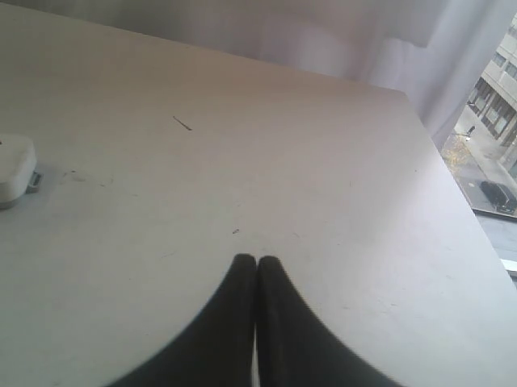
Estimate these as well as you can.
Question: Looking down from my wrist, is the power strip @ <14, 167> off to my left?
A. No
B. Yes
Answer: B.

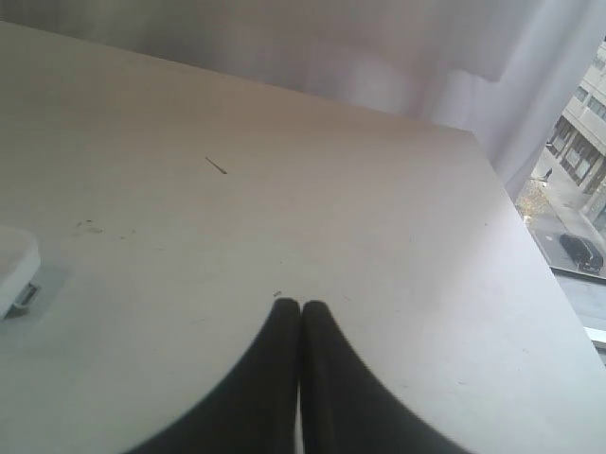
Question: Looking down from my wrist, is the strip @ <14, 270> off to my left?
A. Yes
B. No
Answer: A.

